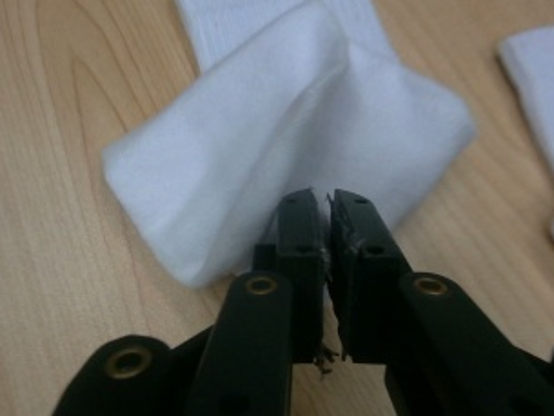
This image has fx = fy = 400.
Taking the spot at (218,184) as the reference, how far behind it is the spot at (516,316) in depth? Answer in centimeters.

2.3 cm.

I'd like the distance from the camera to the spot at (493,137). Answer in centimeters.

14.2 cm.

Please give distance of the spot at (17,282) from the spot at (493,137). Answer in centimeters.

16.2 cm.

